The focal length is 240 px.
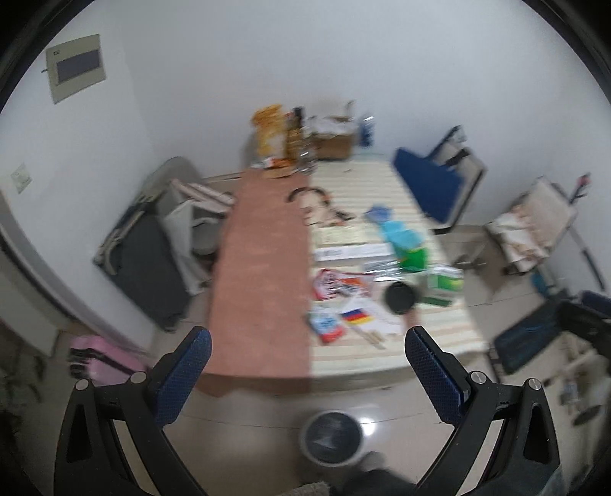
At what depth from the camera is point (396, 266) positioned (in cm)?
64.0

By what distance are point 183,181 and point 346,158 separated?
37.95 inches

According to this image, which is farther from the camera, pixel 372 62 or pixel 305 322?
pixel 372 62

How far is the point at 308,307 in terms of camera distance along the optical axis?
22.62 inches

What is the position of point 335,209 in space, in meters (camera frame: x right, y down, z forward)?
(0.098, -0.178, 0.823)

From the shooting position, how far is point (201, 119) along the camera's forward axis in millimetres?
1056

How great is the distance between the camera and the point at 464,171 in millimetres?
1004

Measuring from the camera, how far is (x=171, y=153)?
119.9cm

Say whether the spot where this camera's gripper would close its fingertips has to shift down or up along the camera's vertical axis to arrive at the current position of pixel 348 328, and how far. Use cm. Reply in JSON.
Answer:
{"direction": "down", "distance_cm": 12.7}

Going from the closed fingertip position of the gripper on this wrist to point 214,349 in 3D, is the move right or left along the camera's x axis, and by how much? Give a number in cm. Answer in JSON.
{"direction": "left", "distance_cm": 22.4}

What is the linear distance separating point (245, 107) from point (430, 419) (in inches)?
74.85

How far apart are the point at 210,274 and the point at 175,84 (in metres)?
1.195

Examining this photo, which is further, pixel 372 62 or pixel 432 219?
pixel 432 219

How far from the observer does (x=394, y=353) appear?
1.574 ft

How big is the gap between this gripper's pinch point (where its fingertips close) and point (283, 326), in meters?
0.434

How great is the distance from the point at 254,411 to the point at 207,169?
56.50 inches

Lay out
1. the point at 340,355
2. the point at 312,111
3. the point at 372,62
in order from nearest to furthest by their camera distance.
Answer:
the point at 340,355 → the point at 372,62 → the point at 312,111

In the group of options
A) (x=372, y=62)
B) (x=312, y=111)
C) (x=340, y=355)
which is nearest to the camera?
(x=340, y=355)

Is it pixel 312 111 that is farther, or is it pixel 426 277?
pixel 312 111

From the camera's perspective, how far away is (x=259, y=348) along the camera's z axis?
1.661 feet

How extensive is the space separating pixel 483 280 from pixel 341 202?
1.402 metres

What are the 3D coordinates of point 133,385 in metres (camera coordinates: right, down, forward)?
(-0.065, 0.047, 0.060)

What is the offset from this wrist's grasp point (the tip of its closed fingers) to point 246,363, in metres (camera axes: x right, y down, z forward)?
(-0.138, 0.200, 0.352)

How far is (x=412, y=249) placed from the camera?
24.23 inches

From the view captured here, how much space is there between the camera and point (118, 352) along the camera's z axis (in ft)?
2.775

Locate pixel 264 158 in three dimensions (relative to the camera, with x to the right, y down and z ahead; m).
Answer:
(-0.211, -0.483, 1.046)

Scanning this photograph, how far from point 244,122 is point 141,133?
66.2cm
